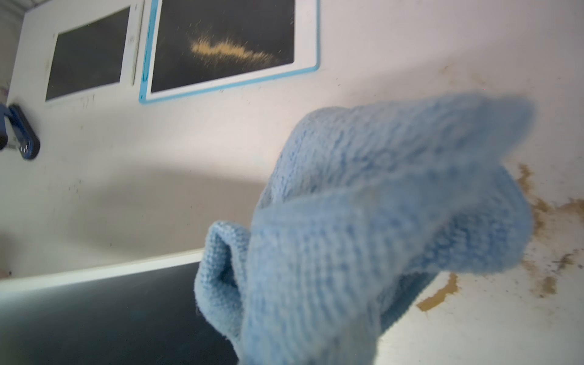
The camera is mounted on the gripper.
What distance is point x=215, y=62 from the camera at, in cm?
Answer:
28.6
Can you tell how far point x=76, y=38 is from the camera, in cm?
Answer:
40.2
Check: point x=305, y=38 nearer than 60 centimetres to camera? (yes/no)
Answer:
Yes
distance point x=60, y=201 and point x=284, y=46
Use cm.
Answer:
43.5
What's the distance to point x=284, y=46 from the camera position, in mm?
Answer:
256
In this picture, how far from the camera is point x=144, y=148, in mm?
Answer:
304
